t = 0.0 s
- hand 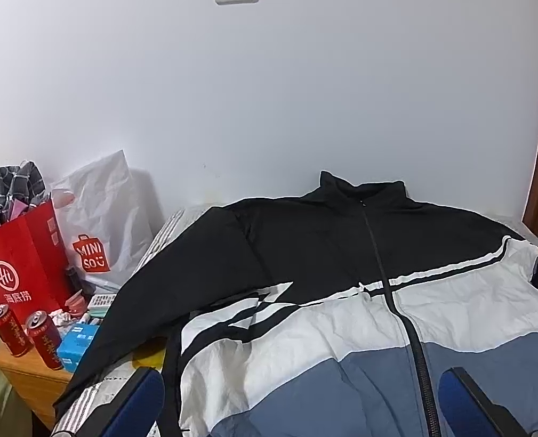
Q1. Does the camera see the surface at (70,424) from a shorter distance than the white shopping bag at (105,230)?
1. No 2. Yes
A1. 2

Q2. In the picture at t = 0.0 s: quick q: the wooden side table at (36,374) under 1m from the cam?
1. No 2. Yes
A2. 2

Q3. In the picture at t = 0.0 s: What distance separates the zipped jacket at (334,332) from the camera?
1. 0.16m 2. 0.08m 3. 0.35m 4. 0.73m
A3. 3

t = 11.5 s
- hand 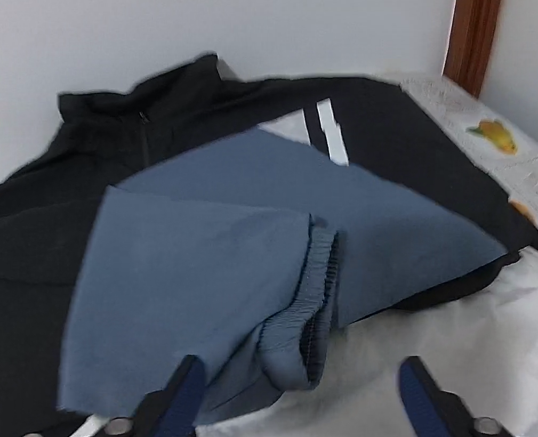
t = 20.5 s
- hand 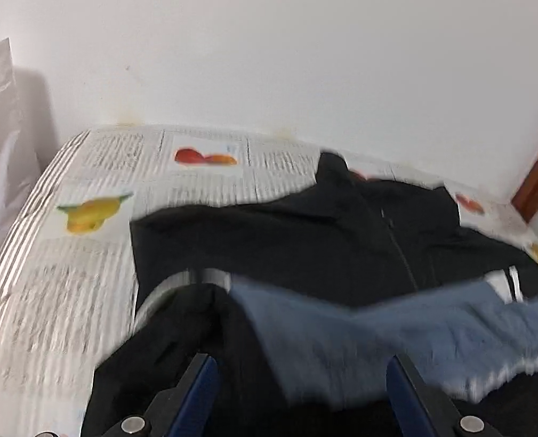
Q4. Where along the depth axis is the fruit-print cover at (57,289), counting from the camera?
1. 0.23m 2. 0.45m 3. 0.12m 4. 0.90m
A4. 1

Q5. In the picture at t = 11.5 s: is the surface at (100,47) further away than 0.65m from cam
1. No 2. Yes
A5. 1

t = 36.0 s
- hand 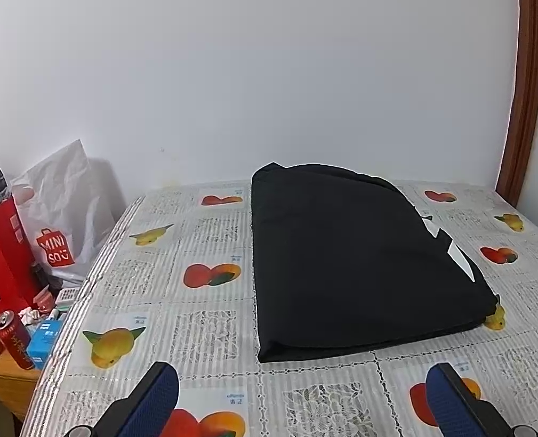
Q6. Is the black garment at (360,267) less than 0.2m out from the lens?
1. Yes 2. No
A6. 2

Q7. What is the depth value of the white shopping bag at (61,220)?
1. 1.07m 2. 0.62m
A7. 2

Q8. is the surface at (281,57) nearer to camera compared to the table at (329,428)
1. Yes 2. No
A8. 2

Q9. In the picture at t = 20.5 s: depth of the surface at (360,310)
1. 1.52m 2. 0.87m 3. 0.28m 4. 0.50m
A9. 3

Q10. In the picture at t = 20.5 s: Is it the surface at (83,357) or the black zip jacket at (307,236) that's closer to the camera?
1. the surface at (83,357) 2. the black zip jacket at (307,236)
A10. 1

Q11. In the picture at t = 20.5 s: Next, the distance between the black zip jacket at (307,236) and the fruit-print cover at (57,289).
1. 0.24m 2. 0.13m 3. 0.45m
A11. 1

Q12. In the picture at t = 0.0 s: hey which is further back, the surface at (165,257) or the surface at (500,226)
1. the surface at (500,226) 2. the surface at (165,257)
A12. 1

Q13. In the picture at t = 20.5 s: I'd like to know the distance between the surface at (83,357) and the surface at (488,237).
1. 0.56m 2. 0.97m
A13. 1

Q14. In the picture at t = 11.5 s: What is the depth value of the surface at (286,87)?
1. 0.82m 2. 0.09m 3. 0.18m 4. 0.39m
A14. 4

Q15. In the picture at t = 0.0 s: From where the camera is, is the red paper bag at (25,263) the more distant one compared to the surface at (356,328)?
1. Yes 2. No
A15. 1

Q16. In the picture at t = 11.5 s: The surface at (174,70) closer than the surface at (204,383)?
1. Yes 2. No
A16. 2

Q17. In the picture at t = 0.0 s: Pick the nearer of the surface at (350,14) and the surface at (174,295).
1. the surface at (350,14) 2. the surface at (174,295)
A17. 2

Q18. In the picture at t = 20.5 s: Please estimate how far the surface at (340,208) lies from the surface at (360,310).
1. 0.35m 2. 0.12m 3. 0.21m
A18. 2

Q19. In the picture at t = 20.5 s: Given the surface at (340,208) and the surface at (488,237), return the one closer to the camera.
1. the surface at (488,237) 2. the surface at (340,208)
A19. 2

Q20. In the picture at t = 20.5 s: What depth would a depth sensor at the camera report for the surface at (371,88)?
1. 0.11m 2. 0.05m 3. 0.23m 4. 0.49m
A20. 4

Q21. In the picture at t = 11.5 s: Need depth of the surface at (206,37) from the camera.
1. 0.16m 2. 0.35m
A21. 2

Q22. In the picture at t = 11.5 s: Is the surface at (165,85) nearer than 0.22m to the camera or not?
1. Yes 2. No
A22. 2

